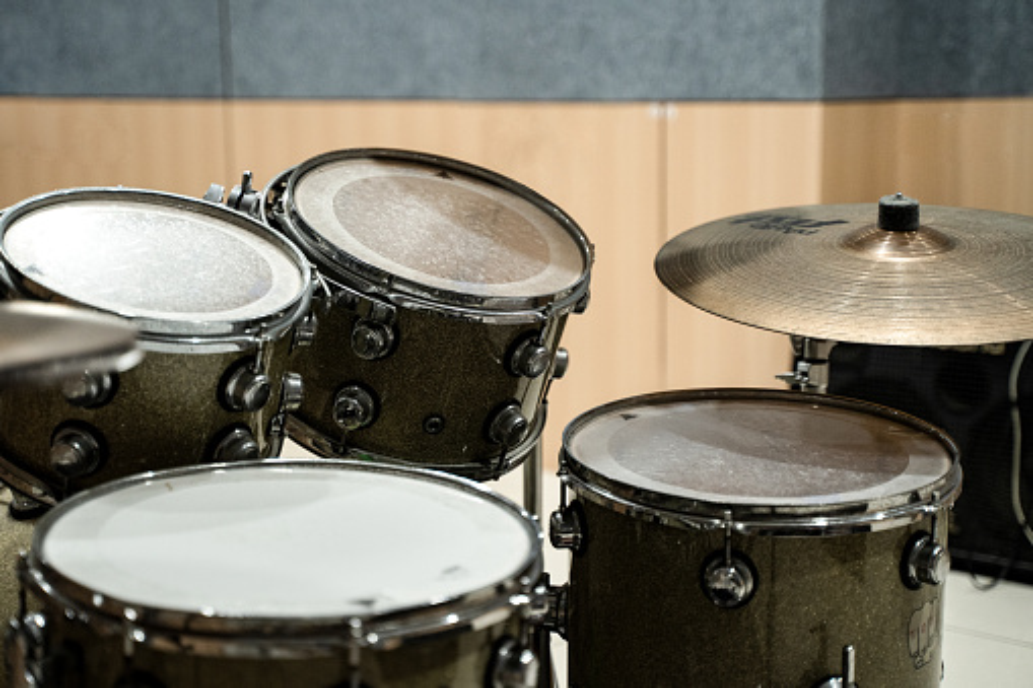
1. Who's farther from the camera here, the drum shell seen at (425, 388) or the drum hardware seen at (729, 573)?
The drum shell.
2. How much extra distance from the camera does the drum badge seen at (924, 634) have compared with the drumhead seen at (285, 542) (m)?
About 0.26 m.
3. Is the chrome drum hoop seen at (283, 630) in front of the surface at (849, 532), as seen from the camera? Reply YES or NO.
YES.
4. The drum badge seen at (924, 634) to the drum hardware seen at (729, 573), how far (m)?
About 0.21 m.
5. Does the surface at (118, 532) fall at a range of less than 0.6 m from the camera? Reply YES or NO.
NO.
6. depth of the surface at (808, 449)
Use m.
About 1.66 m.
